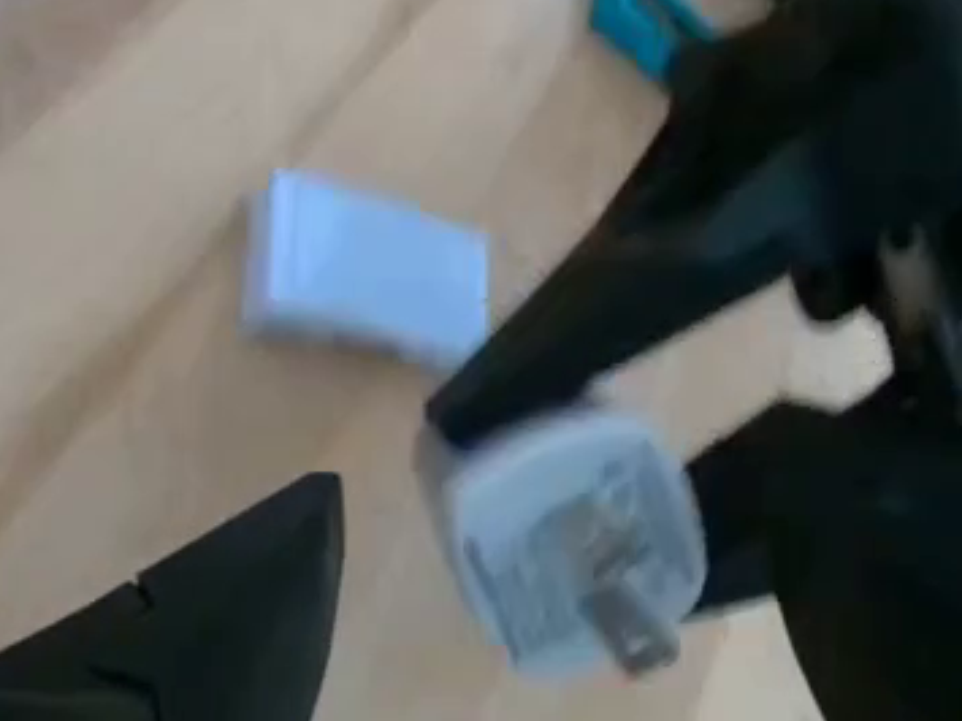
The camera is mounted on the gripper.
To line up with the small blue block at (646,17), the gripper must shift right.
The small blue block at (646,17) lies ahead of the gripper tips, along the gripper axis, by 25.7 cm.
